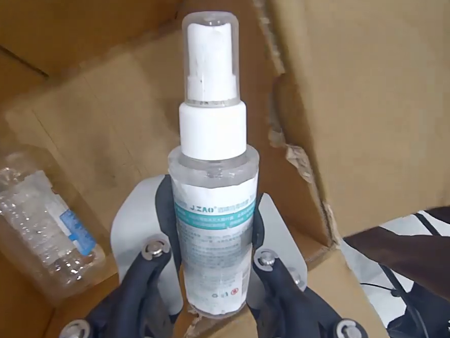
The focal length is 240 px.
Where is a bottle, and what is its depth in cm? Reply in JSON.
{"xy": [213, 167], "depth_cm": 9.5}
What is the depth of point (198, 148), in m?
0.095
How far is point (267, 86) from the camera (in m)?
0.165
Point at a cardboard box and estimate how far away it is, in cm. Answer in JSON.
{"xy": [366, 91], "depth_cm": 15.1}
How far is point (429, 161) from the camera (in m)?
0.170
